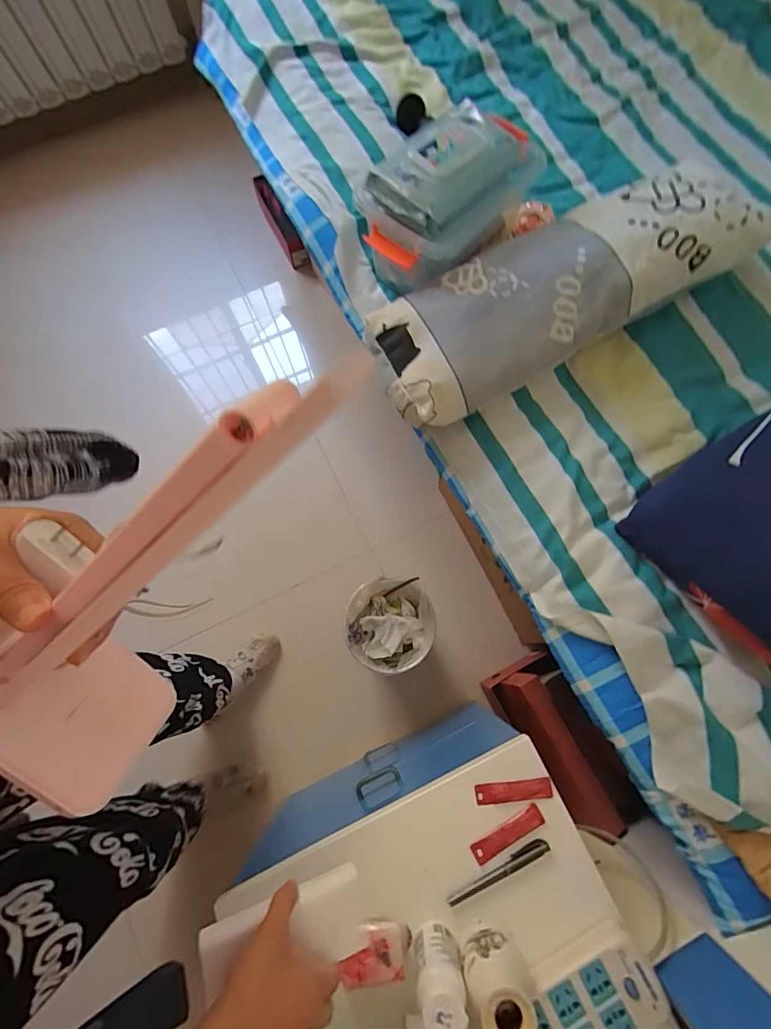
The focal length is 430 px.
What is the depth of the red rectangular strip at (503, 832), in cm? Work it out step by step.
Edges: (474, 858), (541, 812)
Physical size across the view ≈ 10.2 cm
Size in pixels = √((541 − 474)² + (858 − 812)²) = 81 px
Distance = focal length × physical size ÷ size in pixels = 430 × 10.2 ÷ 81 = 54.1 cm
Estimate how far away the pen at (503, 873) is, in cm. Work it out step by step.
Edges: (447, 903), (547, 843)
Physical size across the view ≈ 14.3 cm
Size in pixels = √((547 − 447)² + (903 − 843)²) = 117 px
Distance = focal length × physical size ÷ size in pixels = 430 × 14.3 ÷ 117 = 52.6 cm
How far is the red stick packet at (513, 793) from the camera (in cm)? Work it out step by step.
Edges: (475, 796), (553, 788)
Physical size across the view ≈ 10.1 cm
Size in pixels = √((553 − 475)² + (796 − 788)²) = 78 px
Distance = focal length × physical size ÷ size in pixels = 430 × 10.1 ÷ 78 = 55.7 cm
